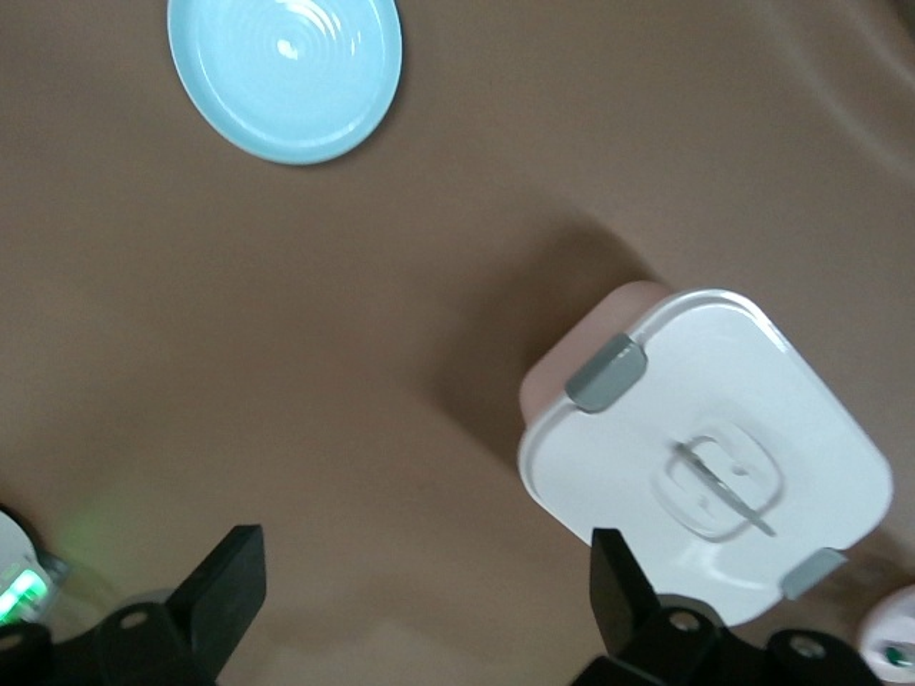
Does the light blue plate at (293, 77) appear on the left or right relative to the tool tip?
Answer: Left
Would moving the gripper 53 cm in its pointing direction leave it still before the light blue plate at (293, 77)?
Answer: No
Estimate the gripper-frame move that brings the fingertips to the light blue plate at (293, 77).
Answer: 13.3 cm left; 26.5 cm up; 32.6 cm forward
